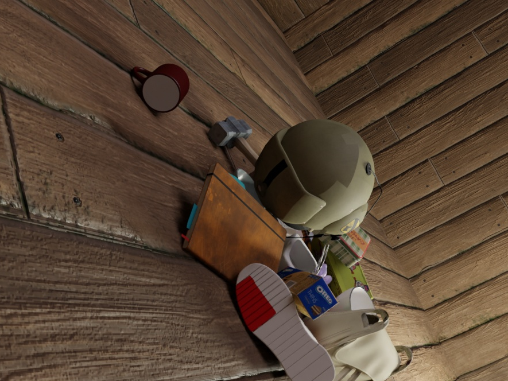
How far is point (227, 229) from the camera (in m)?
0.907
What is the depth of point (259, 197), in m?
1.198
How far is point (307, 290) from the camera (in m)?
0.927
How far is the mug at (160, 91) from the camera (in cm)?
97.5
